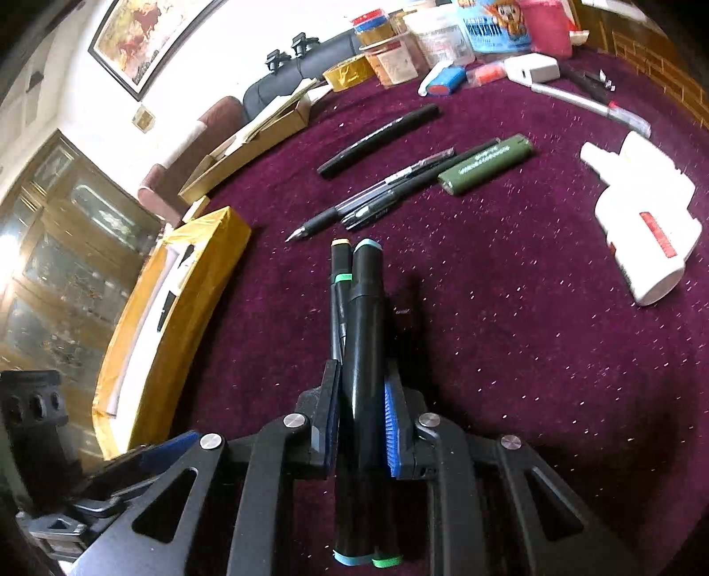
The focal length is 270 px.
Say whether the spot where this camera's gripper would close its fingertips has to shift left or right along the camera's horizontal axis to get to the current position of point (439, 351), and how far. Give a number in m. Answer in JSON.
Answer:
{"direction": "right", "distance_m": 0.039}

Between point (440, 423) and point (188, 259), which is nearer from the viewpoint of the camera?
point (440, 423)

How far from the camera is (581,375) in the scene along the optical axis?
0.281 feet

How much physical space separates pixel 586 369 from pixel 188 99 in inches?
97.14

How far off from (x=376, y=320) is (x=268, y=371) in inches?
3.99

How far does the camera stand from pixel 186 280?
0.711ft

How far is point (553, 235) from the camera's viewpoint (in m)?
0.120

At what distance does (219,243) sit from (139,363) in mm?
233

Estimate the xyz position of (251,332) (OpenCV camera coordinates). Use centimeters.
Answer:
(-8.2, 2.5, 20.1)

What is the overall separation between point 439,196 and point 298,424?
16.5 cm

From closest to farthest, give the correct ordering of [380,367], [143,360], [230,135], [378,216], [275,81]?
1. [380,367]
2. [378,216]
3. [143,360]
4. [275,81]
5. [230,135]

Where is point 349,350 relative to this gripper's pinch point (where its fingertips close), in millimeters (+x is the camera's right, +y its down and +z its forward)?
(-4, -17, -23)

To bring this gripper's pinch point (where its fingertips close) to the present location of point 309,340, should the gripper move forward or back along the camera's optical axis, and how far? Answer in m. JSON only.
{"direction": "forward", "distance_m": 0.040}

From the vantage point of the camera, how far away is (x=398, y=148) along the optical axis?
22.6cm

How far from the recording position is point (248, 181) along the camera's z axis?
380 millimetres

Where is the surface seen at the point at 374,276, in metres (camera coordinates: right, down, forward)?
(0.008, -0.011, 0.122)

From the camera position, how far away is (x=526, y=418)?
0.301 ft

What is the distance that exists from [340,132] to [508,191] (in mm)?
245

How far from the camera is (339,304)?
0.132 metres

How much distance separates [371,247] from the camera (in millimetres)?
131

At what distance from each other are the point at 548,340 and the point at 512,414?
0.037 m

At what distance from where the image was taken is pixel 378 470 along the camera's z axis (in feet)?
0.253

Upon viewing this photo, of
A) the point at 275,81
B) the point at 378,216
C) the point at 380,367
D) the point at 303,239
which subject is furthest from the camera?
the point at 275,81

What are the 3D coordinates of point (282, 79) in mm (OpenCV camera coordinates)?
(-410, -1236, 1114)

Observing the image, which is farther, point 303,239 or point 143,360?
point 143,360

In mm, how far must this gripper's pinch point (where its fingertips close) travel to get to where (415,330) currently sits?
37

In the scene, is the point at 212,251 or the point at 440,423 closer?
the point at 440,423
